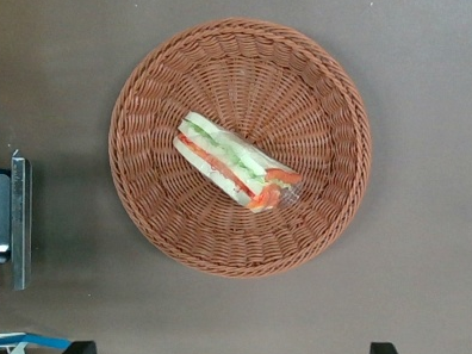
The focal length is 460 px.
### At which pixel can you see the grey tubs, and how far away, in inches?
No grey tubs in view, so I can't say.

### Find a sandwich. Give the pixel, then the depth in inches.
[235, 160], 19 inches

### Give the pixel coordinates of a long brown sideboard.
No long brown sideboard in view, so I can't say.

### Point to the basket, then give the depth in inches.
[155, 76], 20 inches

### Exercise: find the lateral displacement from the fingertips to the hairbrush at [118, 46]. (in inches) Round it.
I'd need a view that shows the hairbrush, and this one doesn't.

